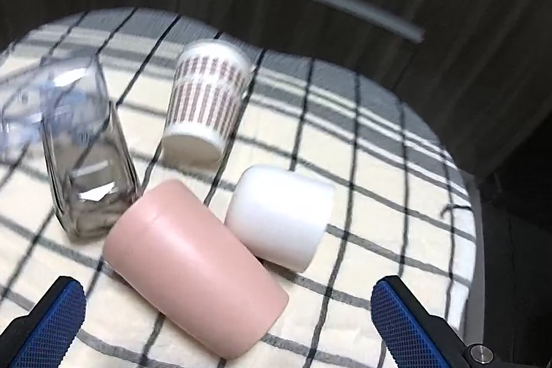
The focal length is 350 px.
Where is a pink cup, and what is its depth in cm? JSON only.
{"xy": [169, 247], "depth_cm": 19.1}
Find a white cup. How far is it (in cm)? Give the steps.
Position in the image: (279, 211)
Opposite edges: (232, 197), (325, 232)
Size in pixels = sqrt((325 - 232)**2 + (232 - 197)**2) = 99 px
True size ~ 6.5 cm
Distance from the camera = focal length * true size / size in pixels = 350 * 6.5 / 99 = 23.0 cm
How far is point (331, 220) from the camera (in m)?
0.295
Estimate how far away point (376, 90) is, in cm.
40.3
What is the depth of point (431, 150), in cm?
36.1
